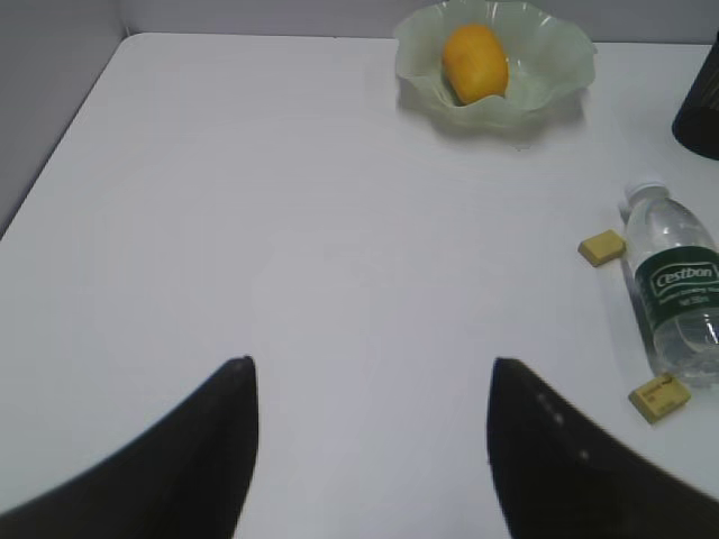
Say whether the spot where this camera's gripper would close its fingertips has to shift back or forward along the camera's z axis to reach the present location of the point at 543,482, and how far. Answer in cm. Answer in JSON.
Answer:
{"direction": "back", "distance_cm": 3.2}

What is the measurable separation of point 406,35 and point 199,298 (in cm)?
35.5

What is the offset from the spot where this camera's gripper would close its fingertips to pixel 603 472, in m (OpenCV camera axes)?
(0.031, -0.001, -0.045)

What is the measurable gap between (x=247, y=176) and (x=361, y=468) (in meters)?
0.287

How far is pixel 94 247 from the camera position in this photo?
45.6 cm

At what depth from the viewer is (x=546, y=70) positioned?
23.85 inches

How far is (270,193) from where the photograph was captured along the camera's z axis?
19.71 inches

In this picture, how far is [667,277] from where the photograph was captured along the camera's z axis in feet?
1.255

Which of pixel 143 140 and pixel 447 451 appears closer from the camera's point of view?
pixel 447 451

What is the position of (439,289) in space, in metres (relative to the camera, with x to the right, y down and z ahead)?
(0.063, 0.031, 0.431)

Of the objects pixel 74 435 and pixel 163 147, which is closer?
pixel 74 435

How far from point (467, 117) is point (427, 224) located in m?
0.142

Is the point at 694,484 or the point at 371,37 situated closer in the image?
the point at 694,484

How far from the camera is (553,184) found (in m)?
0.511

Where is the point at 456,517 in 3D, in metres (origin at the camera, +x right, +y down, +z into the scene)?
(0.056, 0.155, 0.324)

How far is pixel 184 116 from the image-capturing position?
57.5 cm

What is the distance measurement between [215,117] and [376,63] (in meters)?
0.201

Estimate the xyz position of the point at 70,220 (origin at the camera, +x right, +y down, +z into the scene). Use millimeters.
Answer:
(-247, -25, 475)

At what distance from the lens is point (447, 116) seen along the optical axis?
1.849ft

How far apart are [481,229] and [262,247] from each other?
0.186 meters

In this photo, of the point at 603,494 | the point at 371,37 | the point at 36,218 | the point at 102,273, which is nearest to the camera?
the point at 603,494

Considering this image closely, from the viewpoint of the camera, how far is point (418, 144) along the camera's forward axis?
549 mm

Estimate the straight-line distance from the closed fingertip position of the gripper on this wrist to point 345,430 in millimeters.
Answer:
251

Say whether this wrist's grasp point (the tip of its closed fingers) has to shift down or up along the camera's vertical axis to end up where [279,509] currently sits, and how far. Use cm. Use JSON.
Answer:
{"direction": "down", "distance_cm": 12.0}

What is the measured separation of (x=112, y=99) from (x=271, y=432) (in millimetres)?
420

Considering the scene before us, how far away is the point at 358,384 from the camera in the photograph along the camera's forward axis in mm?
377

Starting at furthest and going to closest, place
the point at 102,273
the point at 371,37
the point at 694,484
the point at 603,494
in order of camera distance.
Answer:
1. the point at 371,37
2. the point at 102,273
3. the point at 694,484
4. the point at 603,494
